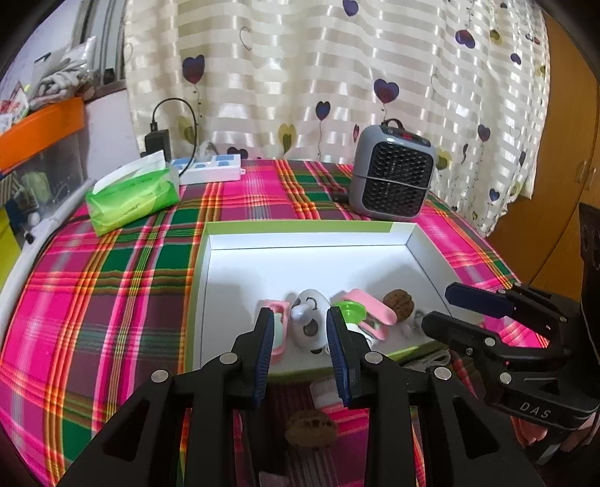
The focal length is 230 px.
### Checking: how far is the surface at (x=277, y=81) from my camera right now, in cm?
37.3cm.

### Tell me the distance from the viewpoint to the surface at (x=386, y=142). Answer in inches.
9.7in.

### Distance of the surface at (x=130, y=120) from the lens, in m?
0.338m.

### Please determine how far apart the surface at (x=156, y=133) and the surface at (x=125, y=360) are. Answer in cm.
35.1cm.

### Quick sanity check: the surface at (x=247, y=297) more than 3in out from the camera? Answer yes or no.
Yes.

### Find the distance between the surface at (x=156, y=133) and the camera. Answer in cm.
29.5cm.

